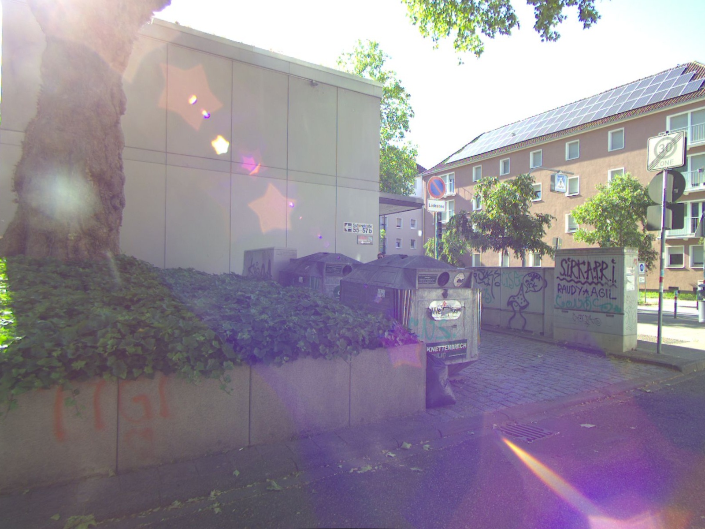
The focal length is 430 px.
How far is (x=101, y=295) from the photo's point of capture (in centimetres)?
445

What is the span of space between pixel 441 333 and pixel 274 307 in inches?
95.8

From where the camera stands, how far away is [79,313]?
3.62 metres

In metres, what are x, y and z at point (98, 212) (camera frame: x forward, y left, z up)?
(6.31, 3.69, 0.72)

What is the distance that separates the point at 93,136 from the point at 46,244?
1.58m

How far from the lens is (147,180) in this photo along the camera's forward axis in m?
10.9

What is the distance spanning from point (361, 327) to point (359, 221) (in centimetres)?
1010

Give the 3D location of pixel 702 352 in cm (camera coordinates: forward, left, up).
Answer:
(771, -620, -150)

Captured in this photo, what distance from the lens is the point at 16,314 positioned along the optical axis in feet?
12.9

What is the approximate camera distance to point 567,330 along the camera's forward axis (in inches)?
349

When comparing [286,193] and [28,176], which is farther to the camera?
[286,193]

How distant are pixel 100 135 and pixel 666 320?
1430 centimetres

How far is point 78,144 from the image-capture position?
5977 mm

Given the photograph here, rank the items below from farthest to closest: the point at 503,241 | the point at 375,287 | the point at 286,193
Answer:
1. the point at 503,241
2. the point at 286,193
3. the point at 375,287

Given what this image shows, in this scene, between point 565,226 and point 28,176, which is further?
point 565,226

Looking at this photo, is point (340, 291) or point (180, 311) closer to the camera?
point (180, 311)

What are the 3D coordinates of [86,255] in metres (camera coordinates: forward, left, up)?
(6.17, 3.79, 0.11)

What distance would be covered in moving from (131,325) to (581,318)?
8176 millimetres

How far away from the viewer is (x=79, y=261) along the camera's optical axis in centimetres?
586

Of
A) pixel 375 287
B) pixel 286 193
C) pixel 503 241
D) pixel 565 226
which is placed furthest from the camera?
pixel 565 226

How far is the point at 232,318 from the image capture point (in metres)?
4.14

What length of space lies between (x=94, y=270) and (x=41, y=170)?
1471 mm

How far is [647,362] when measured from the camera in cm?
722
